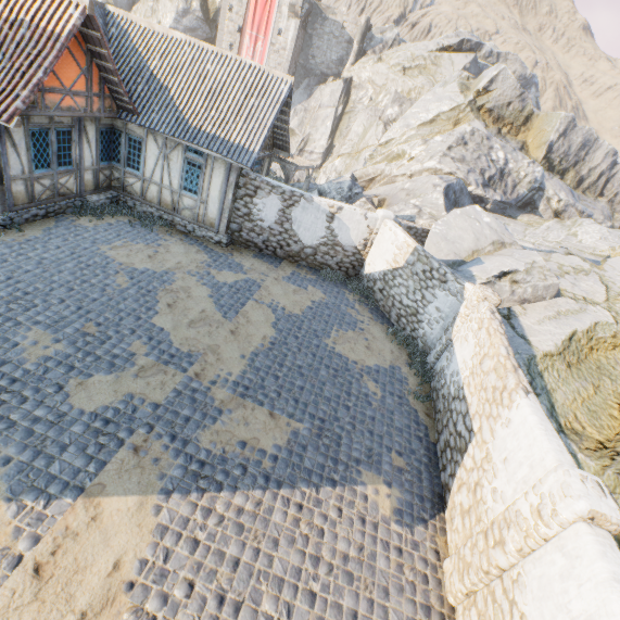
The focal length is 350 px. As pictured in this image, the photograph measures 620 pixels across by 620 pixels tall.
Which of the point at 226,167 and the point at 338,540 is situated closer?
the point at 338,540

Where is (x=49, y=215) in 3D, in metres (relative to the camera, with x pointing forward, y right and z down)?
(11.85, -8.87, -3.21)

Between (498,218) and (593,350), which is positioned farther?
(498,218)

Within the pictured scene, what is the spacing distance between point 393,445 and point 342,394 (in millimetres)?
1786

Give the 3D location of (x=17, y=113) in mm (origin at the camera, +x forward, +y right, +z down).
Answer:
(8582, -7206, -4844)

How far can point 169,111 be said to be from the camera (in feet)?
41.1

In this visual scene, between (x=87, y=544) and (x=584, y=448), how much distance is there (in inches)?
375

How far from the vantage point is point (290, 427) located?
7.94 metres

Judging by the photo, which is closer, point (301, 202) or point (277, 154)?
point (301, 202)

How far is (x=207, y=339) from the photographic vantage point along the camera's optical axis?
9.45 meters

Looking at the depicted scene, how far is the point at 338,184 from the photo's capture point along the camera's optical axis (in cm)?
2317

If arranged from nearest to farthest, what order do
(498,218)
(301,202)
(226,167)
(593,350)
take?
(593,350), (226,167), (301,202), (498,218)

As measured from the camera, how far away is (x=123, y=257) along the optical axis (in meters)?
11.3

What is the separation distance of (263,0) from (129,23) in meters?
32.8

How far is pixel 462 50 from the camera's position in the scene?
124 feet

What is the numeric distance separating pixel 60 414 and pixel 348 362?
281 inches

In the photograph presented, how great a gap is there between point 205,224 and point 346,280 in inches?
249

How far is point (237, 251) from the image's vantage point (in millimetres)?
14347

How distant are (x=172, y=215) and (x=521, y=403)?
1355 centimetres

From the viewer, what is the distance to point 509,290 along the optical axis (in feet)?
37.7

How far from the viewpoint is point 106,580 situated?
4.83 meters

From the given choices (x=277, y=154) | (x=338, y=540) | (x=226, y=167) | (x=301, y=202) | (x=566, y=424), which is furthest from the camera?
(x=277, y=154)

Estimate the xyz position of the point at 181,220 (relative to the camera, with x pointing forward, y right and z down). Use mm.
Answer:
(14180, -5229, -3626)
